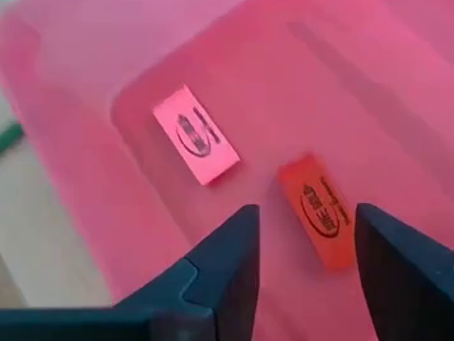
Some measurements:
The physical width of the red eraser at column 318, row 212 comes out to 0.7 in.
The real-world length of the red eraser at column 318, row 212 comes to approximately 2.0 in.
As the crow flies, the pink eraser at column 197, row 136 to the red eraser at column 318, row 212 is 2.6 in.
